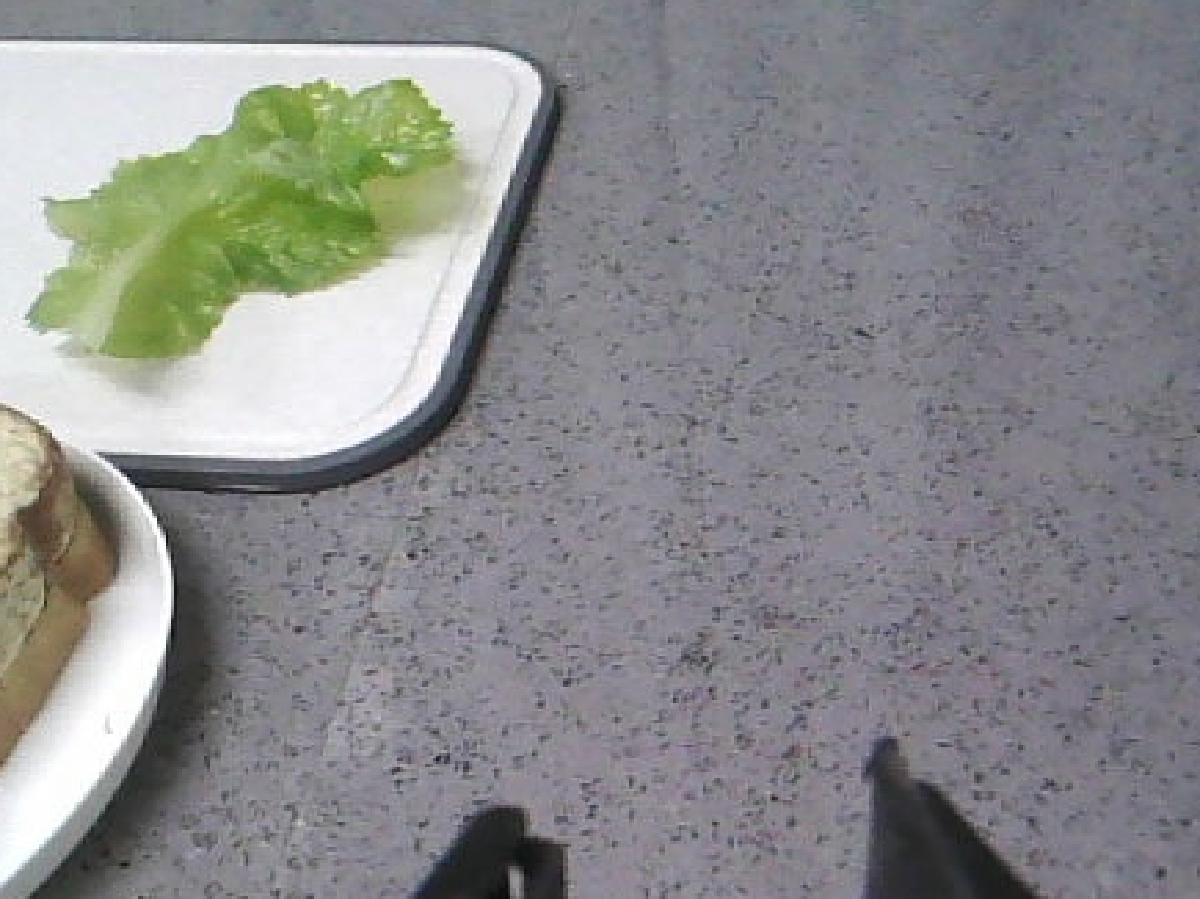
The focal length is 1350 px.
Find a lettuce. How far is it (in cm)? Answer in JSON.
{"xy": [263, 205], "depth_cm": 43.4}
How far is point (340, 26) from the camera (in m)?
0.573
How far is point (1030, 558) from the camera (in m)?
0.344
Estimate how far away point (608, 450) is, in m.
0.380
